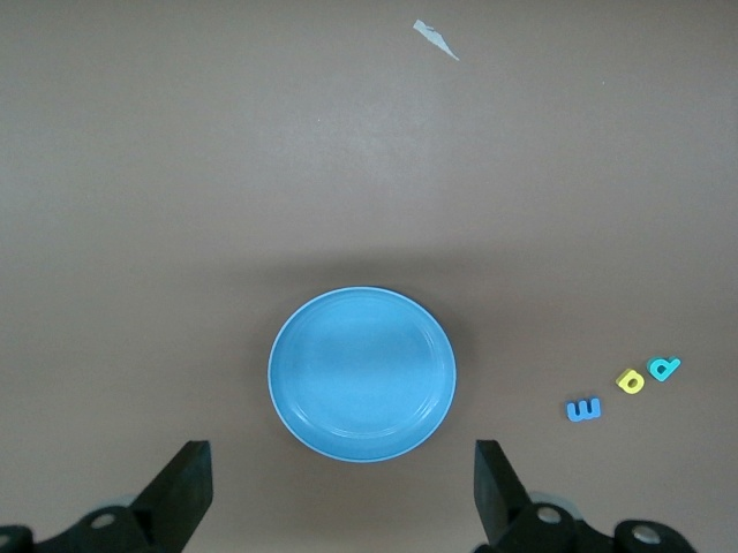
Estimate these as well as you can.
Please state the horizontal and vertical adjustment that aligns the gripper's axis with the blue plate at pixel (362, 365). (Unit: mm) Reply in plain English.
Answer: The gripper should go 1 millimetre left and 57 millimetres down.
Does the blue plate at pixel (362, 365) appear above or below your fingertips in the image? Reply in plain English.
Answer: The blue plate at pixel (362, 365) appears above the fingertips in the image.
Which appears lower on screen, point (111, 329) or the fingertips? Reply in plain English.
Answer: The fingertips are lower in the picture.
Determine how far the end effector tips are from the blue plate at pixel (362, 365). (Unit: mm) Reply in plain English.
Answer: It measures 323 millimetres.
